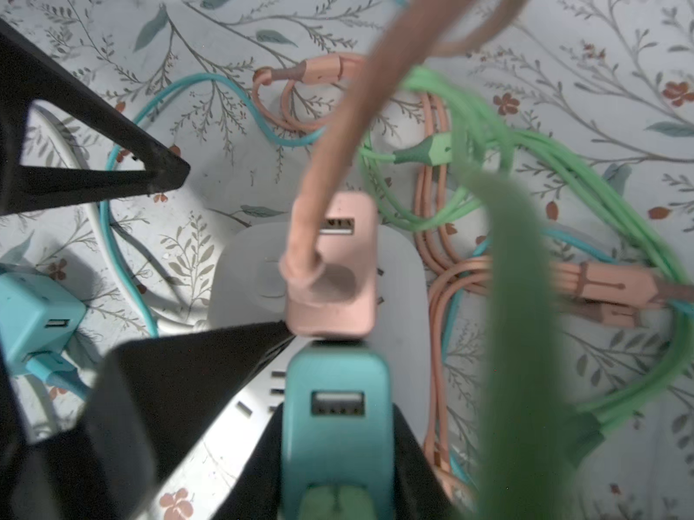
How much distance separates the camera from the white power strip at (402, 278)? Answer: About 126 millimetres
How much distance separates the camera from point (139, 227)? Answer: About 176 millimetres
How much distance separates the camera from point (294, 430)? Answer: About 68 millimetres
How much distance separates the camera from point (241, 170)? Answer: About 177 millimetres
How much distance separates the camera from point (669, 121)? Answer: About 161 millimetres
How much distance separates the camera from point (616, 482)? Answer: About 132 millimetres
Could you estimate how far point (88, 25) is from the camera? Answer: About 211 millimetres
